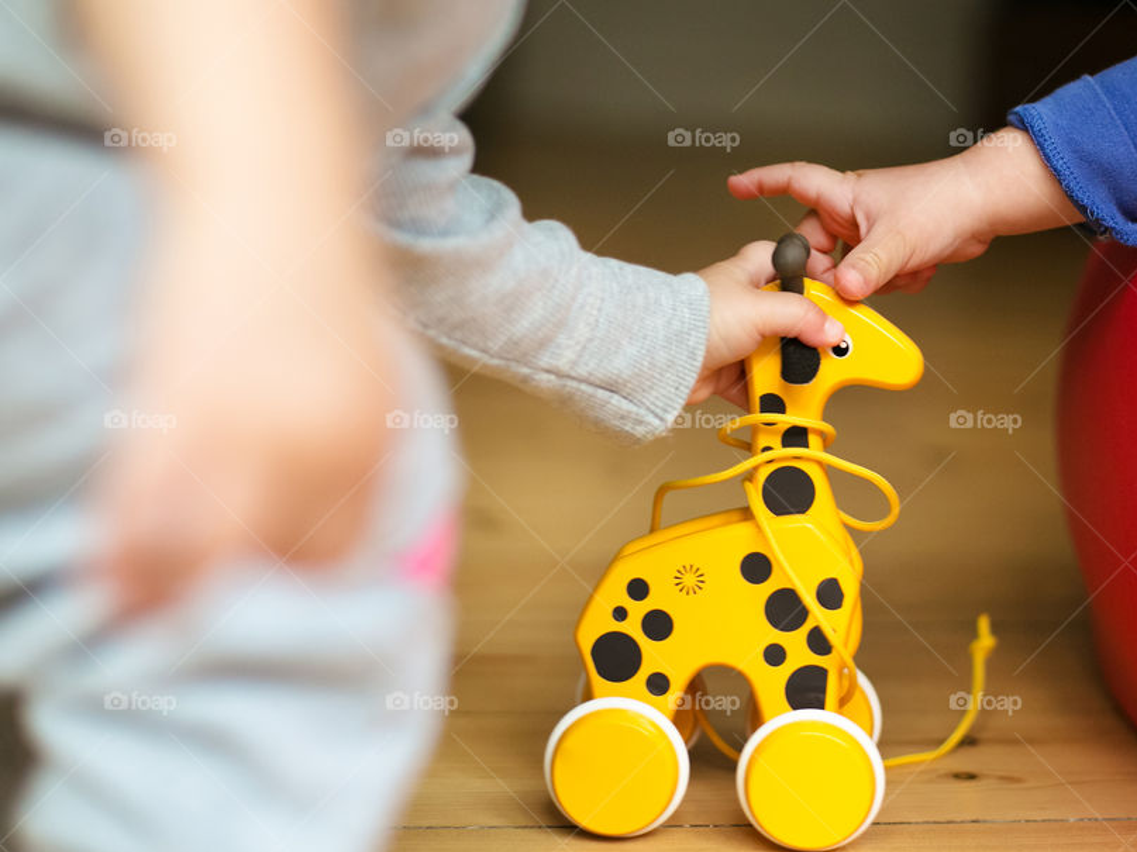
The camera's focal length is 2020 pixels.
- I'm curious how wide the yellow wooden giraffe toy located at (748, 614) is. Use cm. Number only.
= 12.9
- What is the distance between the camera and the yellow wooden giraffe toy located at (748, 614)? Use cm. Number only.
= 67.3
